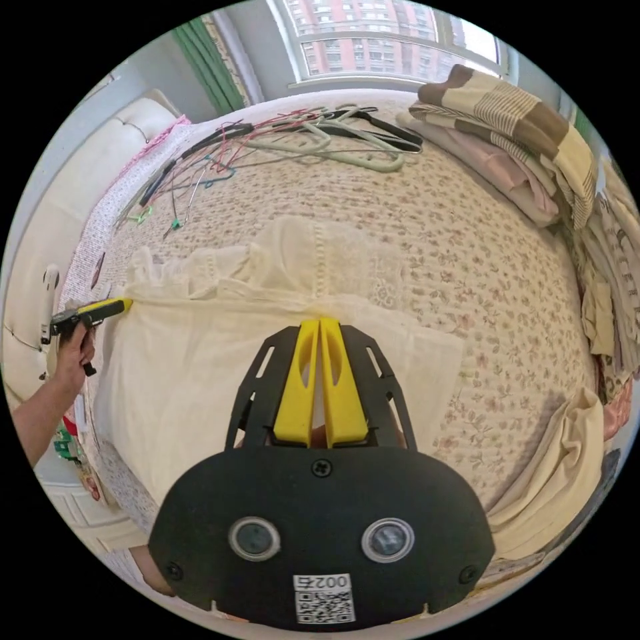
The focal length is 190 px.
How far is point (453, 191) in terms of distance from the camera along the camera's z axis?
21.2cm

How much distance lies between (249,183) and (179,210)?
0.718ft

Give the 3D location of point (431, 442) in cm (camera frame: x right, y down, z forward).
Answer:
(10.9, 11.8, 14.4)

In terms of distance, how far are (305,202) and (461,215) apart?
0.780 ft

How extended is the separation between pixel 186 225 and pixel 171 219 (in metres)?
0.108

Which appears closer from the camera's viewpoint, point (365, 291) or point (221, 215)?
point (365, 291)

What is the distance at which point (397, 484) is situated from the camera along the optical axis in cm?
3.9

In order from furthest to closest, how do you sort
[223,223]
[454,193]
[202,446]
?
1. [223,223]
2. [454,193]
3. [202,446]

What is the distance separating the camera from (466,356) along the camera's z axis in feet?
0.527

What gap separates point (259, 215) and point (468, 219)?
32.2cm

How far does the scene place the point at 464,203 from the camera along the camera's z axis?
0.671ft

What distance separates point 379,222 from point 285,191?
173mm

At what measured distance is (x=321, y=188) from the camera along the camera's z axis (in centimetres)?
25.1

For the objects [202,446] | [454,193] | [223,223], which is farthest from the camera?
[223,223]

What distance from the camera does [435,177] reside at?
0.223 meters

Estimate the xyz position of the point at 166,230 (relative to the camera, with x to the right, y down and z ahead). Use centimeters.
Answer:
(-38.5, -22.9, 32.8)

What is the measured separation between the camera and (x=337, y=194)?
0.241 metres

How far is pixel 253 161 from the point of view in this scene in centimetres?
32.9

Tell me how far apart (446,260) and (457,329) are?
87 millimetres

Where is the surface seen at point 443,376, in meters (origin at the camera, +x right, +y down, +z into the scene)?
(0.121, 0.053, 0.161)

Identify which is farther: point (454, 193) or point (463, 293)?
point (454, 193)

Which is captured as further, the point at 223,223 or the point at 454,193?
the point at 223,223

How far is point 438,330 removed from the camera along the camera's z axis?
17.4 cm
